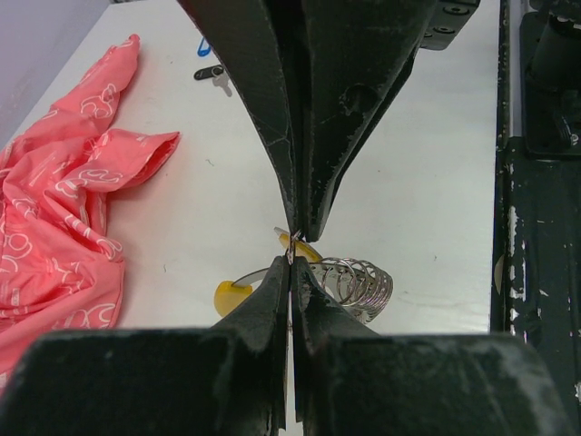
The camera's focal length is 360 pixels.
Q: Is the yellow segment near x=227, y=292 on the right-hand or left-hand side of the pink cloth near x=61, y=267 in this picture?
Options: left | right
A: right
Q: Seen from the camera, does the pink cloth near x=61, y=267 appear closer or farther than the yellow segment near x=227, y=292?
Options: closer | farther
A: farther
